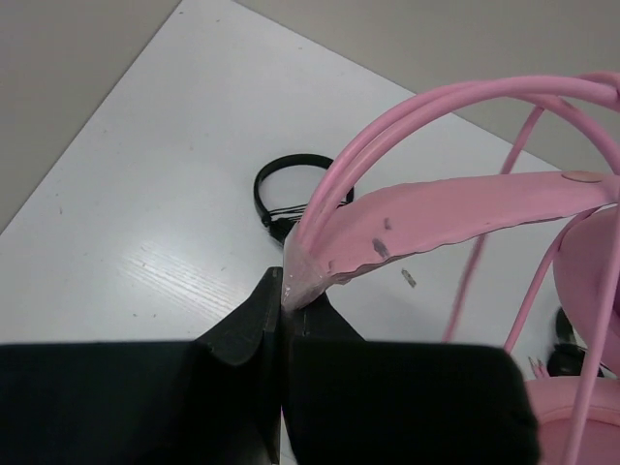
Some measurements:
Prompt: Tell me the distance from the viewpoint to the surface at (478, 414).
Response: Maybe 3.1 cm.

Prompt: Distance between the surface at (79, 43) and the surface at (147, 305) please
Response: I get 36.0 cm.

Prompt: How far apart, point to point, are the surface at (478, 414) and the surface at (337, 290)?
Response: Approximately 53.6 cm.

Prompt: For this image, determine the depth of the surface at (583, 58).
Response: Depth: 47.8 cm.

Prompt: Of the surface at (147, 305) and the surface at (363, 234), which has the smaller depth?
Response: The surface at (363, 234) is the nearer one.

